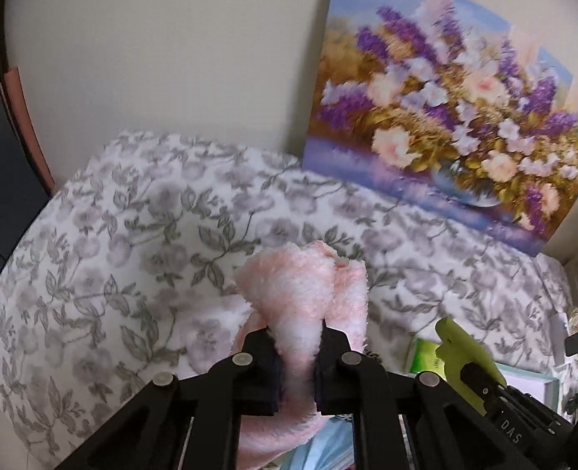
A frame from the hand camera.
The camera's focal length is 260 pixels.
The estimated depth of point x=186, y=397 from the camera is 62 millimeters.
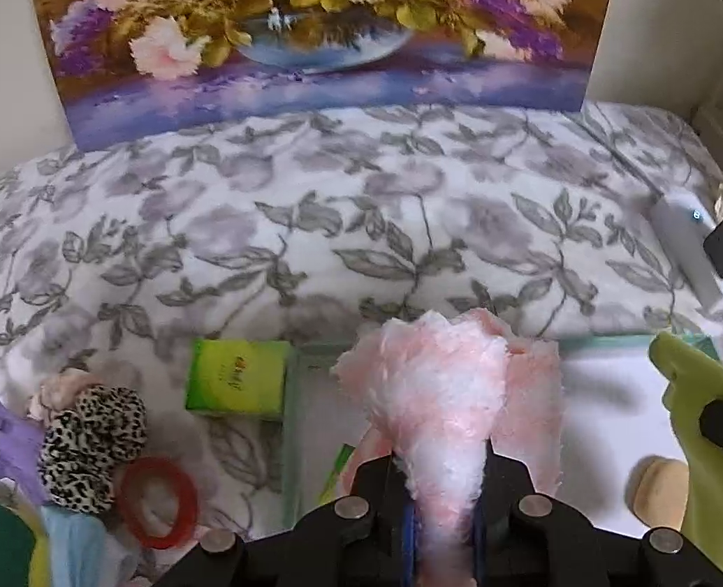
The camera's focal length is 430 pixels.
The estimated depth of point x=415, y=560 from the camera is 76 millimeters.
